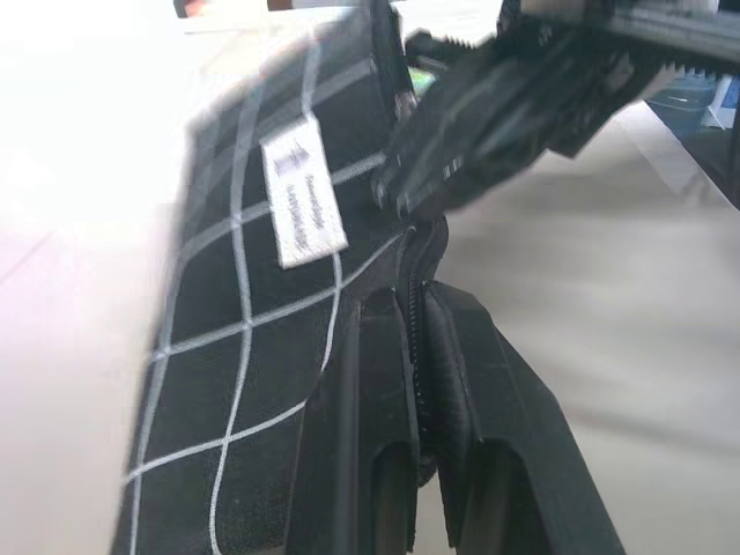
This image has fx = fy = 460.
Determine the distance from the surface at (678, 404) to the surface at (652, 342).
My estimate is 2.7 cm.
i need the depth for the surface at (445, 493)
Somewhere near 6.7 cm.
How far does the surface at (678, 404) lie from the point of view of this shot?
It's about 16.1 cm away.
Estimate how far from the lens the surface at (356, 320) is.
I'd say 7.4 cm.
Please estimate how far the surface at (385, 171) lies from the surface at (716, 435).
That's roughly 14.4 cm.
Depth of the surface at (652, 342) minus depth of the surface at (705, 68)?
Approximately 6.6 cm.
